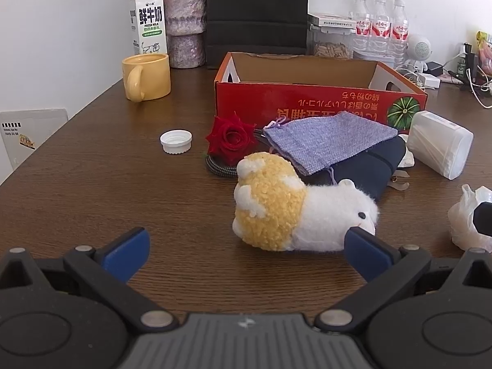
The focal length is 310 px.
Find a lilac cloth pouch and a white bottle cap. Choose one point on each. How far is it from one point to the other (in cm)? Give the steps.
Lilac cloth pouch: at (326, 135), depth ≈ 36.4 cm
White bottle cap: at (175, 141), depth ≈ 38.2 cm
Offset across the image ≈ 18.7 cm
Depth offset = 38.2 - 36.4 = 1.8 cm
Total distance = sqrt(offset across the image^2 + depth offset^2) = sqrt(18.7^2 + 1.8^2) = 18.8 cm
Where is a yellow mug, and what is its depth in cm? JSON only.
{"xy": [146, 82], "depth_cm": 54.3}
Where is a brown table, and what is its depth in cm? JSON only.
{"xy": [85, 176], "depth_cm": 33.8}
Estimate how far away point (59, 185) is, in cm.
31.9
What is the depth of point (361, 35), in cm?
76.7
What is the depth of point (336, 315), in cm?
6.0
